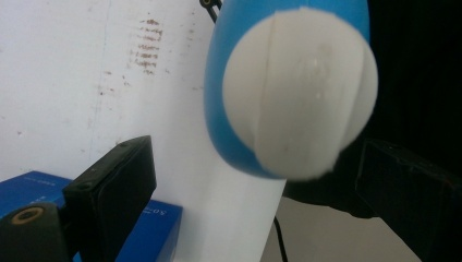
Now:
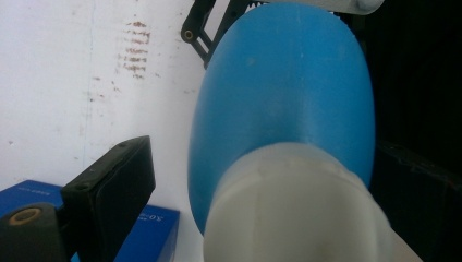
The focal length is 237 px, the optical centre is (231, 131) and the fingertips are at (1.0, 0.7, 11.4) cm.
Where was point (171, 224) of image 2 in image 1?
[174, 219]
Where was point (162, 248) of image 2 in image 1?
[164, 244]
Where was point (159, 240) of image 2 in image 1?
[162, 233]
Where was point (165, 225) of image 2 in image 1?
[168, 219]
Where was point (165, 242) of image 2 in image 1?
[166, 238]
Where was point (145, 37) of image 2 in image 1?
[157, 34]
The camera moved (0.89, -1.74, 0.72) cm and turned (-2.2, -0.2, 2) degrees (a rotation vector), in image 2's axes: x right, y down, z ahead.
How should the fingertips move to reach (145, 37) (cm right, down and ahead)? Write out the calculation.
Match in image 1: (157, 34)
Lens distortion: small
Without the rotation = (157, 34) rotated by (2.2, 0.2, -2) degrees = (153, 26)
Parallax in y = 26 - 37 = -11 px
Pixels from centre = 26 - 131 = -105 px
Depth = (focal length * move down - pixels from centre * move ahead) / parallax = (237 * (-1.74) - (-105) * 0.72) / (-11) = (-412.38 - (-75.6)) / (-11) = -336.78 / (-11) = 30.6 cm
Right of the camera = (x - centre x) * depth / focal length = (145 - 231) * 30.6 / 237 = -11.1 cm
Down from the camera = (y - centre y) * depth / focal length = (37 - 131) * 30.6 / 237 = -12.1 cm
From the fingertips = (right, down, depth) - fingertips = (-11.1, -12.1, 30.6) - (1.0, 0.7, 11.4) = (-12.1, -12.8, 19.2) cm
If I closed now, would that point be between the fingertips? no
